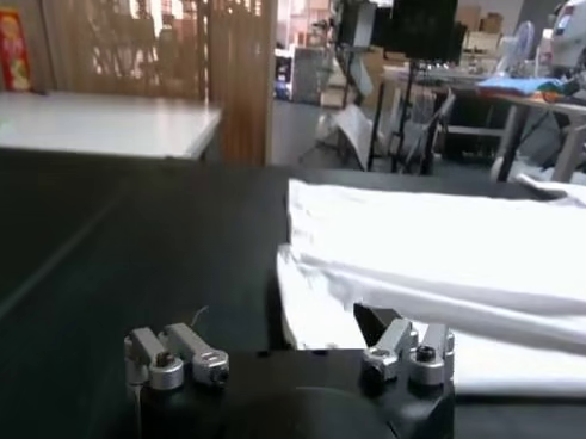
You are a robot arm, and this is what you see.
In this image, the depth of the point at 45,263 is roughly 31.2 centimetres.
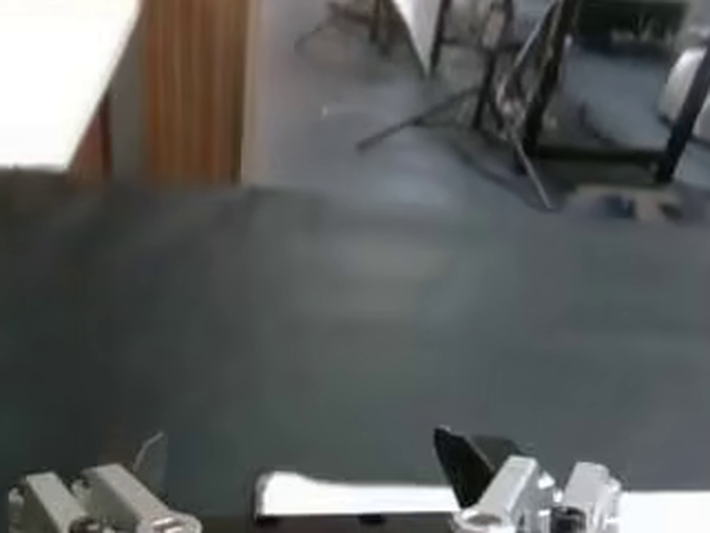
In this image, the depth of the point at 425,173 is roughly 229.2 centimetres.
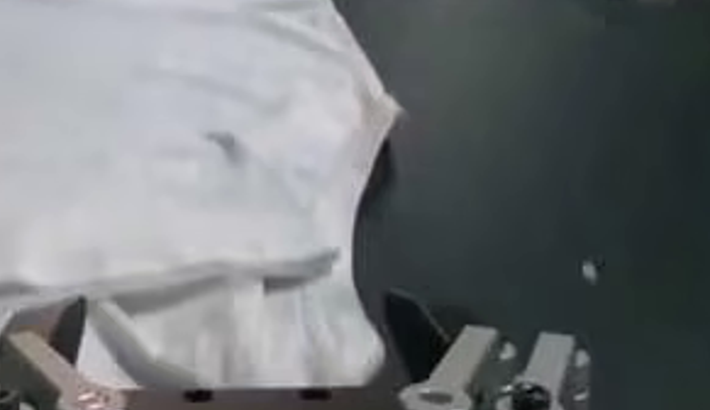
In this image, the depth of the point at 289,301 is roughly 29.1 centimetres.
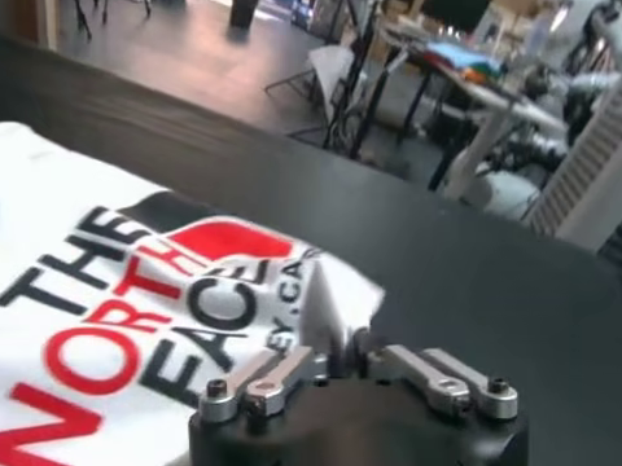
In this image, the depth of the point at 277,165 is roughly 46.1 centimetres.
